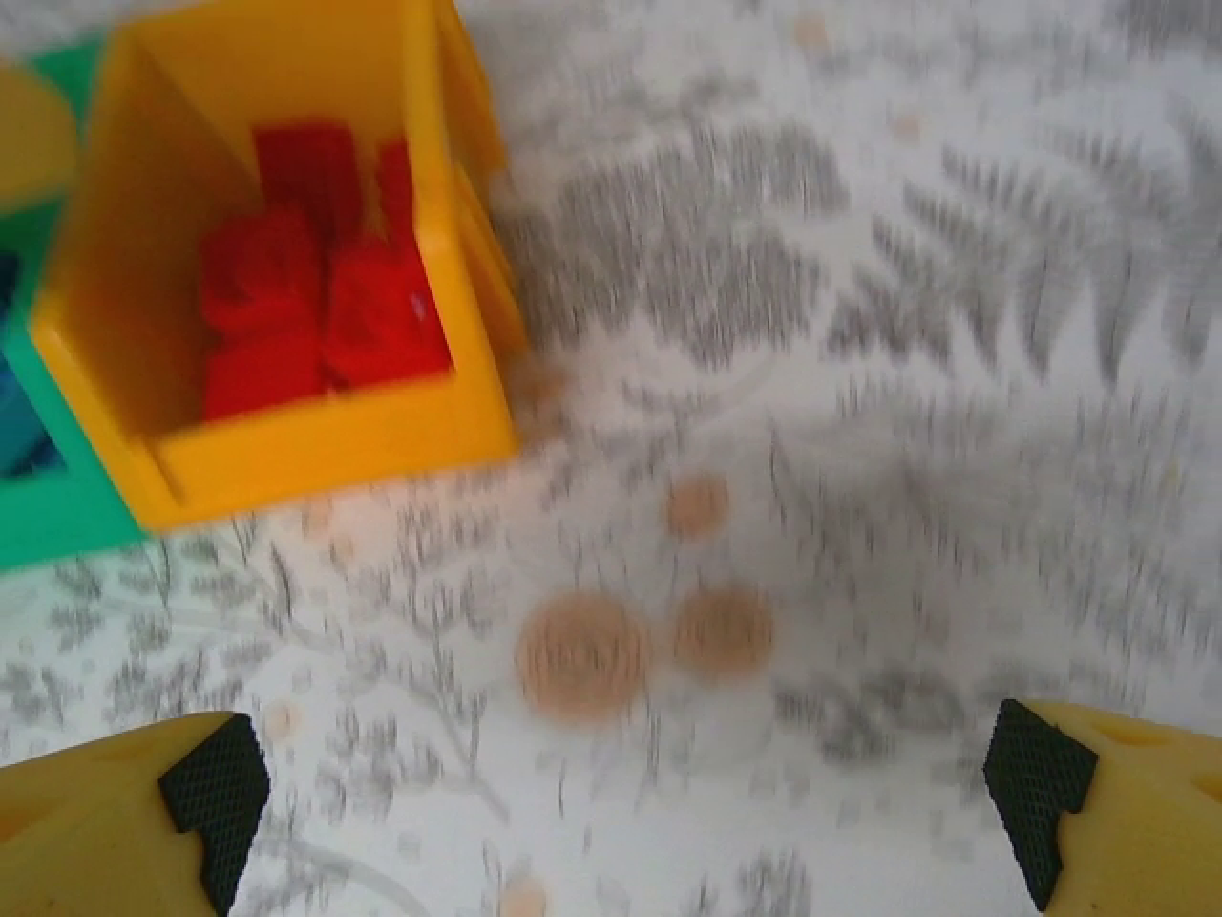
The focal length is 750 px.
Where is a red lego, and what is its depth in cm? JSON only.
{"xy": [308, 157], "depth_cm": 28.6}
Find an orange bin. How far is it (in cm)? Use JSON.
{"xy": [197, 75], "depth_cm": 27.3}
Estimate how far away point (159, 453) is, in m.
0.22
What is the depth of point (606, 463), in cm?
23.8
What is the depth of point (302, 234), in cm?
25.3
